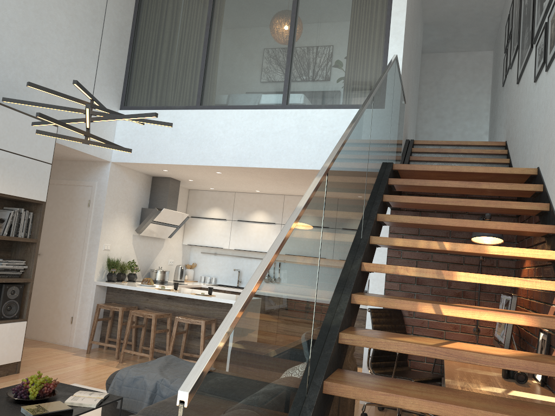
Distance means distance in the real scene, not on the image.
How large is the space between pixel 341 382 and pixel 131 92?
537 cm

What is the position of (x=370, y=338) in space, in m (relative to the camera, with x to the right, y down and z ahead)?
(0.43, 0.61, 2.23)

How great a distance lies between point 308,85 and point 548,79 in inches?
104

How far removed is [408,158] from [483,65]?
175 inches

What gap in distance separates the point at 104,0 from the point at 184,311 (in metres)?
3.98

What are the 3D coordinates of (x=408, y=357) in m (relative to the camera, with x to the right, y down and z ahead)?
(1.31, 1.49, 4.79)

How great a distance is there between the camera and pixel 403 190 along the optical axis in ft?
13.1

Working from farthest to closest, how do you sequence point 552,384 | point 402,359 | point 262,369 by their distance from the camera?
1. point 402,359
2. point 552,384
3. point 262,369

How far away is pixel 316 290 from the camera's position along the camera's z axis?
6.56 feet

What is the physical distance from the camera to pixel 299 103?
18.3 ft

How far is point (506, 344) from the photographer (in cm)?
358

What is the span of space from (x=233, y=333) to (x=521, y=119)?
454 centimetres

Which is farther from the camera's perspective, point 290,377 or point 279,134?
point 279,134

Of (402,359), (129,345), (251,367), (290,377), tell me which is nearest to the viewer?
(251,367)

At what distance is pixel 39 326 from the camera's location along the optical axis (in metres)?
6.28

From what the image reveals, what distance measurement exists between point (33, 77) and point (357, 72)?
11.4 feet

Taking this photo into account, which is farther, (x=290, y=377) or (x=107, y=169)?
(x=107, y=169)

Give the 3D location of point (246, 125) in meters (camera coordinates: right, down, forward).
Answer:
(-0.37, -0.98, 5.72)

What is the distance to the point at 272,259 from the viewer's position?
1.43 meters

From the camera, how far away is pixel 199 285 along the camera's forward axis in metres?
7.53

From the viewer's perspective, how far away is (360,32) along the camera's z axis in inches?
215

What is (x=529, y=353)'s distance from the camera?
2225mm

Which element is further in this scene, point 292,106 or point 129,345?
point 129,345
